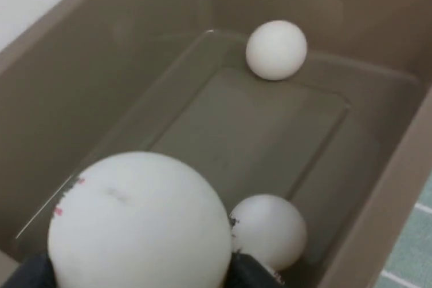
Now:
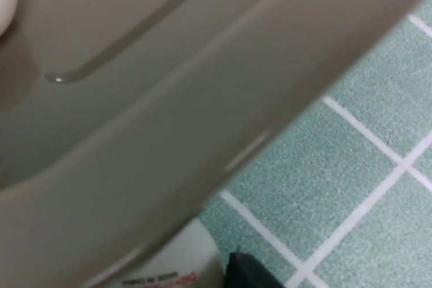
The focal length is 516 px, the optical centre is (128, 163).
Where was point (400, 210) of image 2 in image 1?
out of view
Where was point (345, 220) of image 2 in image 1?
out of view
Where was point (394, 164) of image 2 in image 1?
out of view
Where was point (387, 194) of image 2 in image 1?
out of view
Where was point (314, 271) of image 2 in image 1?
out of view
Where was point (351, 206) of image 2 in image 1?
out of view
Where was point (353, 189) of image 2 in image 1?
out of view
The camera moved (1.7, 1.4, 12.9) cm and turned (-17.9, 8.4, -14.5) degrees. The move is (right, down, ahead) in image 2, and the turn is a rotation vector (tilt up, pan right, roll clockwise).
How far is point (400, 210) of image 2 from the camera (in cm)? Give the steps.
In image 1: out of view, so can't triangulate
Depth: about 15.8 cm
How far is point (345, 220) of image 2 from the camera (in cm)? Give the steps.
In image 1: out of view, so can't triangulate
Depth: about 15.6 cm
